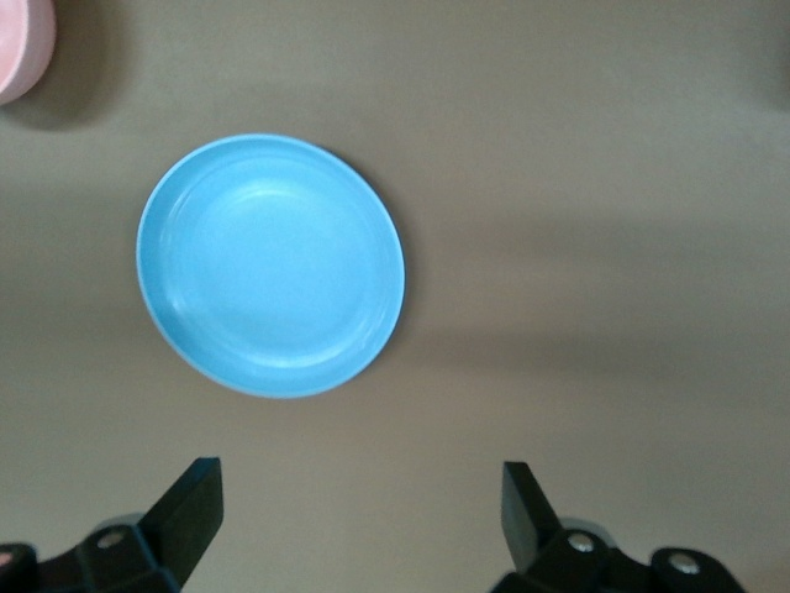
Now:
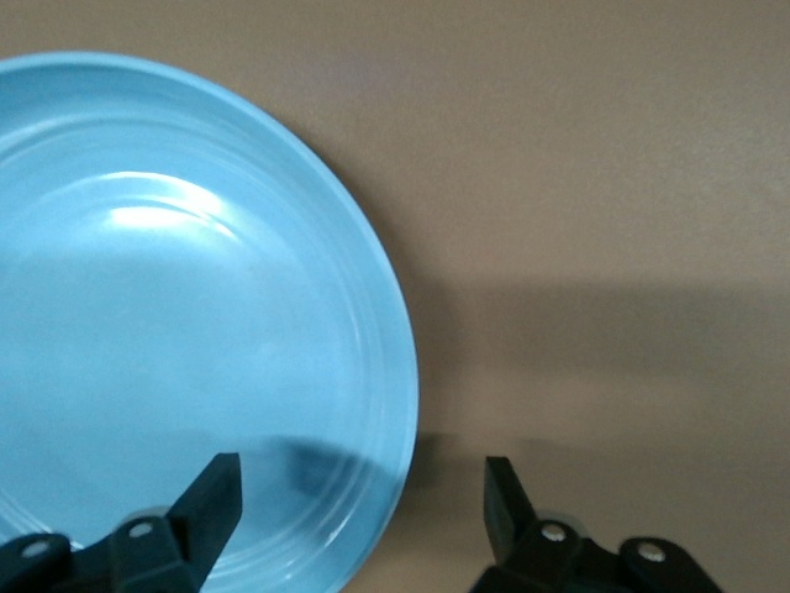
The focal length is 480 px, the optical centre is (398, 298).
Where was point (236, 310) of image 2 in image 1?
[322, 240]
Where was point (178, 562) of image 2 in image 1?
on the gripper
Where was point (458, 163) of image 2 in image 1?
[423, 172]
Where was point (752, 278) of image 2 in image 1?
[555, 224]
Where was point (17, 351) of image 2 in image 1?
[218, 260]
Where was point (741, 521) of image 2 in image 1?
[550, 334]
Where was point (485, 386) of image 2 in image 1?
[436, 273]
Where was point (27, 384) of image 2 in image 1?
[223, 275]
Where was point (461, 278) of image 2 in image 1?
[424, 224]
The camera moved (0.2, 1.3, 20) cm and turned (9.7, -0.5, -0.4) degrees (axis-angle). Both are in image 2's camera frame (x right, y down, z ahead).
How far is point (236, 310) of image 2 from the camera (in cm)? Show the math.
Match in image 1: (322, 240)
Lens distortion: small
With the camera's turn undone = (322, 240) rotated by (-9.7, 0.5, 0.4) degrees = (327, 321)
Shift in x = 327 - 236 = 91 px
Pixels from centre = 327 - 398 = -71 px
Depth = (focal length · move right - pixels from centre · move ahead) / shift = (480 · 0.2 - (-71) · 20) / 91 = (96 - (-1420)) / 91 = 1516 / 91 = 16.7 cm
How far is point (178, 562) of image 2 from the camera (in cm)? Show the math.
Match in image 1: it moves with the camera, so can't triangulate
Depth ≈ 9.4 cm
